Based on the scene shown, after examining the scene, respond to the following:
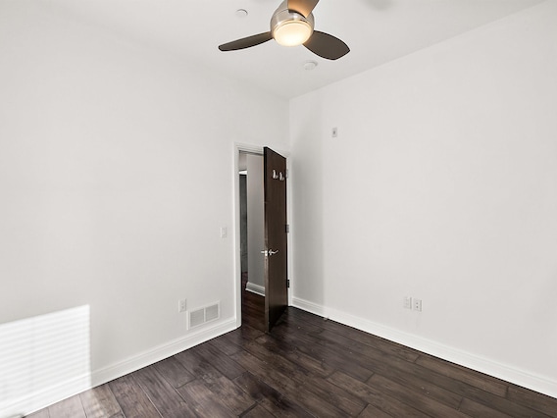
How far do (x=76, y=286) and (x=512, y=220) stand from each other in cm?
353

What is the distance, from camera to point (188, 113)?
9.30 feet

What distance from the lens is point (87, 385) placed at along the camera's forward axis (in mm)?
2126

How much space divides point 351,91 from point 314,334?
112 inches

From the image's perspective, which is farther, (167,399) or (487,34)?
(487,34)

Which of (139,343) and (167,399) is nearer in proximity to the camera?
(167,399)

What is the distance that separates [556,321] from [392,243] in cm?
131

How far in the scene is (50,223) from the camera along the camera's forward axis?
1982 millimetres

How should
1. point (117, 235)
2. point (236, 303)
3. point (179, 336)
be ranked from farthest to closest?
point (236, 303), point (179, 336), point (117, 235)

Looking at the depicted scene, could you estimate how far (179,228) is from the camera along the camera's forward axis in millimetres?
2750

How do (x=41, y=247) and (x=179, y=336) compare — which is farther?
(x=179, y=336)

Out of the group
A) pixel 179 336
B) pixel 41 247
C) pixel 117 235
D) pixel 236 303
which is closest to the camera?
pixel 41 247

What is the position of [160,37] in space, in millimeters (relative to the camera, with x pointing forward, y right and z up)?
(2440, -1061, 1530)

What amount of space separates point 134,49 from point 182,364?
9.51 feet

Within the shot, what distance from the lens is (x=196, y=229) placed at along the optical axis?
9.48 ft

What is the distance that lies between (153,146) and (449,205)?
2.83 metres

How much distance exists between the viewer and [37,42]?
6.36 feet

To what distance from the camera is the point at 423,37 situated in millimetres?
2605

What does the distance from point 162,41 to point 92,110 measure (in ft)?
2.98

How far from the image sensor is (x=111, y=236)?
229cm

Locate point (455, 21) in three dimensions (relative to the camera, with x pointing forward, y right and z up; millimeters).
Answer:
(2389, 1466, 1563)

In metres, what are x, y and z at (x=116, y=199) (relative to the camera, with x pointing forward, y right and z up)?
(2.32, -1.40, 0.08)

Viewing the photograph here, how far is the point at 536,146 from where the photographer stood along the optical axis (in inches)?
89.3
